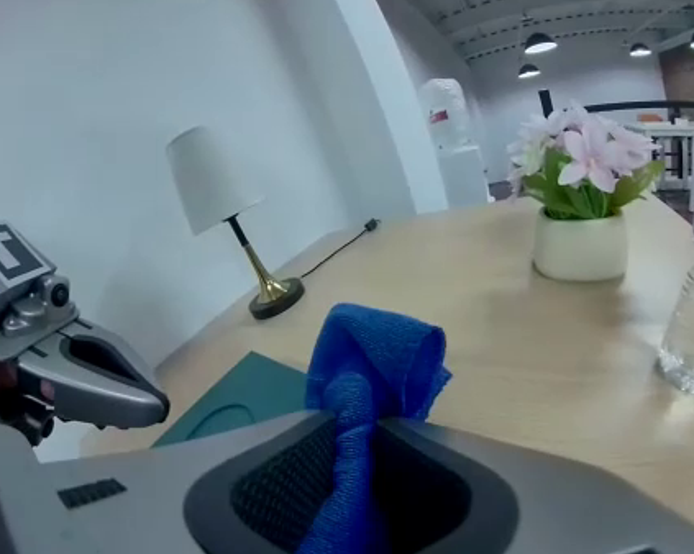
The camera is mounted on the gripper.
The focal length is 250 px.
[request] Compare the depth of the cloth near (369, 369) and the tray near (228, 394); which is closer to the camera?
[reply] The cloth is nearer the lens.
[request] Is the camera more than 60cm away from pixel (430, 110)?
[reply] Yes.
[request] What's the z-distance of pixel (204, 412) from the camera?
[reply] Depth: 20.0cm.
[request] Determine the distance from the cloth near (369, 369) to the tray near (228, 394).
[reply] approx 17.7cm
